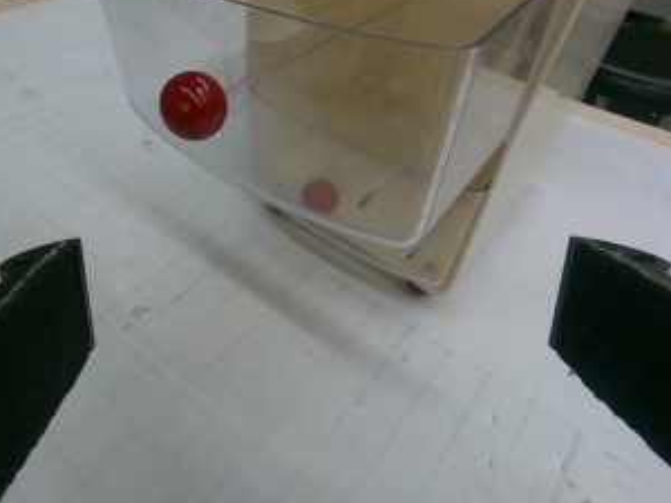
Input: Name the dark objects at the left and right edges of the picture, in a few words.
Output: the gripper's black fingers
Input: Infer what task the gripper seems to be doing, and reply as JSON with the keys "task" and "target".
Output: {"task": "opening or closing a drawer", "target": "clear plastic drawer with a round handle"}
Input: Any idea how wide the thing at (193, 106) is, in mm? Roughly is fine.
Output: I'd say 17 mm.
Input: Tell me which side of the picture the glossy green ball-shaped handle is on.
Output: The glossy ball-shaped handle is red, not green, and it is on the left side of the picture.
